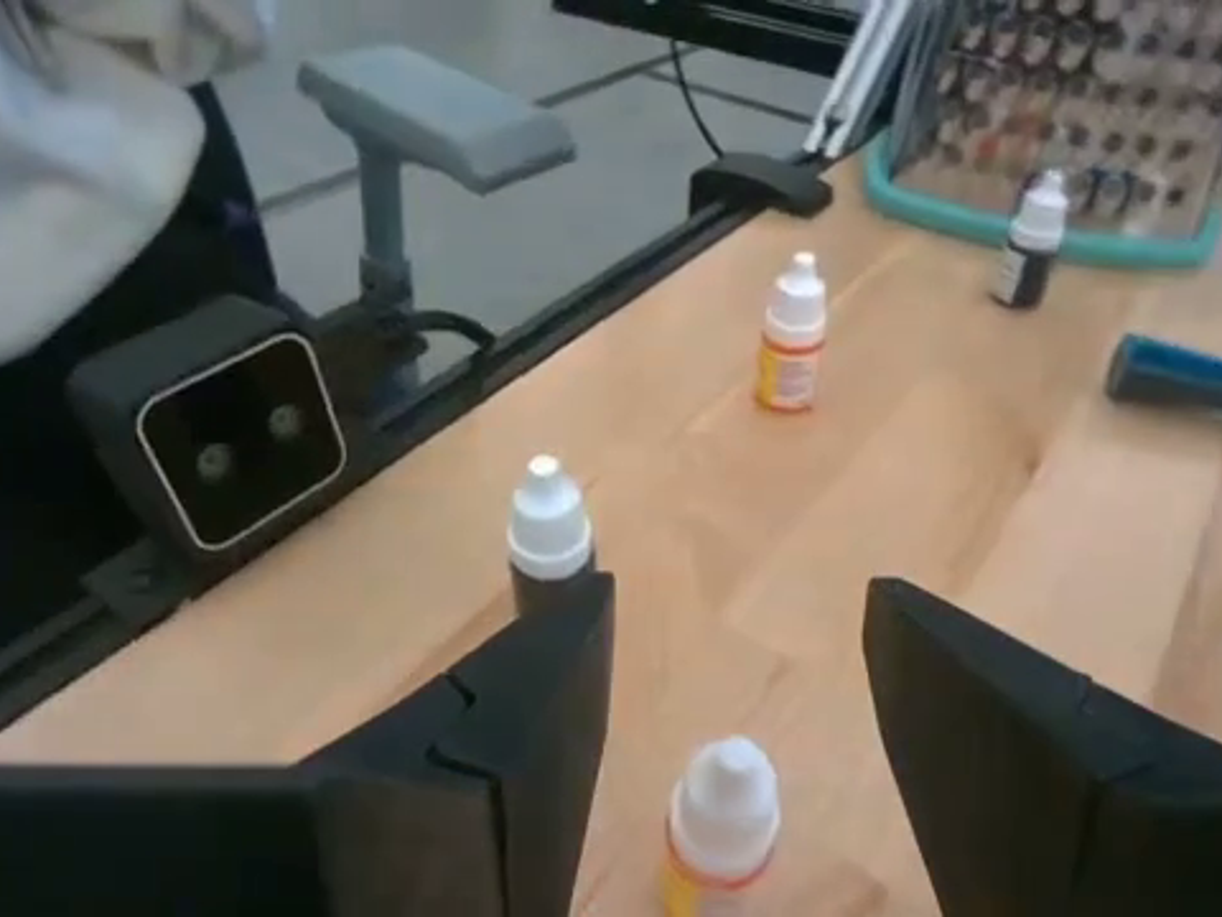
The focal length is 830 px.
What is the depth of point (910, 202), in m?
0.35
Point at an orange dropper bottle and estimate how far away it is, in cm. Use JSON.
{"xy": [724, 821], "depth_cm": 12.2}
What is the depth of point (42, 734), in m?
0.17
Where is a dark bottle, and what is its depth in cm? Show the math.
Location: (546, 533)
Edge pixels: (507, 538), (590, 530)
Size in the image = √((590 - 507)² + (538 - 530)²) = 83 px
Real size ≈ 1.7 cm
Distance from the camera = focal length × real size / size in the image = 830 × 1.7 / 83 = 17.0 cm
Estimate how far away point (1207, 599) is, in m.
0.21
